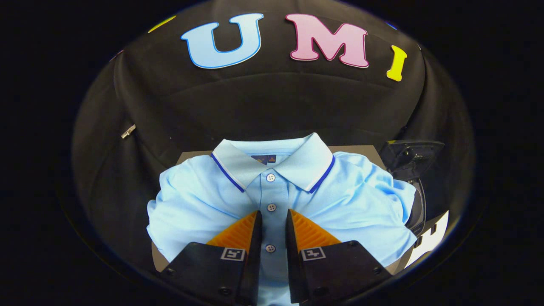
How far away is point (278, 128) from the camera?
2.334 ft

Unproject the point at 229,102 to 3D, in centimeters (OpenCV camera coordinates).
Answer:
(-20.4, -28.7, 55.3)

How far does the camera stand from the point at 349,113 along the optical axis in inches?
24.94

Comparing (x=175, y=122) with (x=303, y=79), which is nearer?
(x=303, y=79)

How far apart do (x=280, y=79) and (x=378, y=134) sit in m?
0.766

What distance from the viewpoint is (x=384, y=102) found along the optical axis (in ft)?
1.790

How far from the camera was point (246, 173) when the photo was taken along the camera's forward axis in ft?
0.535

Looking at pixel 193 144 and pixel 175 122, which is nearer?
pixel 175 122

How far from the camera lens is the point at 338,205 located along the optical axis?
0.131 meters

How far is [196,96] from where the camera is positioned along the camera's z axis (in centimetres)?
49.3

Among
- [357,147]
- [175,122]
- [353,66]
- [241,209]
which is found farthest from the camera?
[175,122]

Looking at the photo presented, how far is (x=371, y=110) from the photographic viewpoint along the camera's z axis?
604 millimetres

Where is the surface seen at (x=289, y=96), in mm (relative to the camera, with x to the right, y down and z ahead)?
(63, -316, 562)

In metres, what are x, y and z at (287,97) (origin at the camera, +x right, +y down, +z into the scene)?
(0.056, -0.313, 0.566)

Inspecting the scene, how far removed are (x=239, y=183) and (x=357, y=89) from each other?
2.316 ft

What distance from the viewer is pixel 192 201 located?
144 millimetres

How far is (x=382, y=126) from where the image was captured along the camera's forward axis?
69.6 centimetres

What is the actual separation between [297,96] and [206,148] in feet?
1.996

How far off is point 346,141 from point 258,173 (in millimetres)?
816

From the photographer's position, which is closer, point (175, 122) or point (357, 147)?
point (357, 147)

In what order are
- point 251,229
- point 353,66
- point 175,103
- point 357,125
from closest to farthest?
point 251,229
point 353,66
point 175,103
point 357,125

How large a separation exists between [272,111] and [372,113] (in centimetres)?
57.9

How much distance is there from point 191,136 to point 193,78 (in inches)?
14.96
